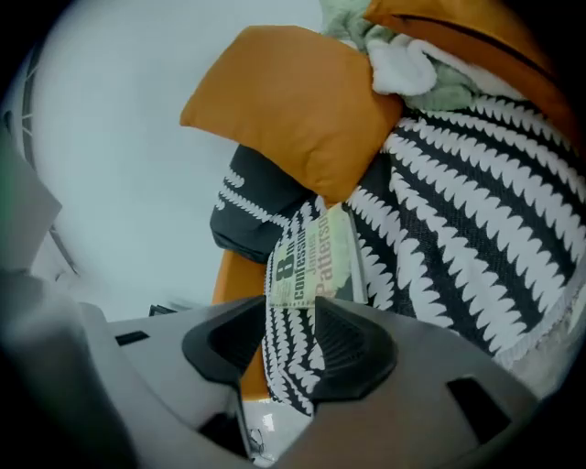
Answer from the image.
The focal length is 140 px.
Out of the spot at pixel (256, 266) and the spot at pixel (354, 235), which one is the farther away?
The spot at pixel (256, 266).
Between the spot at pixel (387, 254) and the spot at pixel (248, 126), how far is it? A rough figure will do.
Approximately 35 centimeters.
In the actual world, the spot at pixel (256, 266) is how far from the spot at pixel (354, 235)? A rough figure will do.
Approximately 52 centimeters.
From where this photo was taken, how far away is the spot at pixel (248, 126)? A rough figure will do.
Approximately 25 centimeters.
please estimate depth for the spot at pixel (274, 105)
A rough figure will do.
Approximately 22 centimeters.
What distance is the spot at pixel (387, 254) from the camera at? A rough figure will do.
Approximately 17 centimeters.
